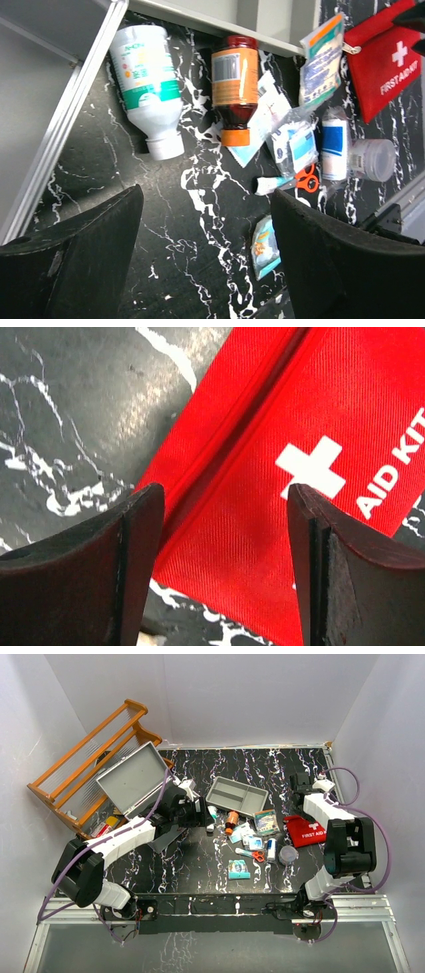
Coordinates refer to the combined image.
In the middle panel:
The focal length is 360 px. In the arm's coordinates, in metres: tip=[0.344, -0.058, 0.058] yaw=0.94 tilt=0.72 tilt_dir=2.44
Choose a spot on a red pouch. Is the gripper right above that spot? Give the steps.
Red pouch: at (344, 401)
Where the gripper would land: (223, 478)
Offset right in the image ≈ 0.058 m
Offset up in the image ≈ 0.036 m
Image right, in the arm's axes = (cos(yaw), sin(yaw)) = (cos(0.94), sin(0.94)) = (0.590, 0.808)
Image up, in the arm's axes = (-sin(yaw), cos(yaw)) = (-0.808, 0.590)
Move = offset right * image right + offset up * image up = 0.058 * (0.590, 0.808) + 0.036 * (-0.808, 0.590) = (0.005, 0.068) m
Target = tip + move = (0.344, -0.058) + (0.005, 0.068) = (0.349, 0.010) m
Distance to move = sqrt(0.005^2 + 0.068^2) = 0.068 m
Lined up (within 0.02 m)? 0.068 >= 0.02, so no
